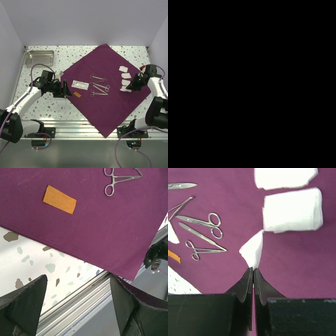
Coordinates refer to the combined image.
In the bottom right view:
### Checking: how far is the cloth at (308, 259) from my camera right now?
Roughly 198 mm.

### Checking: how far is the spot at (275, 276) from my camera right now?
Roughly 248 mm.

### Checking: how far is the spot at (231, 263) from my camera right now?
Roughly 295 mm.

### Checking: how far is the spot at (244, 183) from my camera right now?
Roughly 190 mm.

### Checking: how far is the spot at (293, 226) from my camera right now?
Roughly 181 mm.

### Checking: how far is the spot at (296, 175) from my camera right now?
Roughly 153 mm.

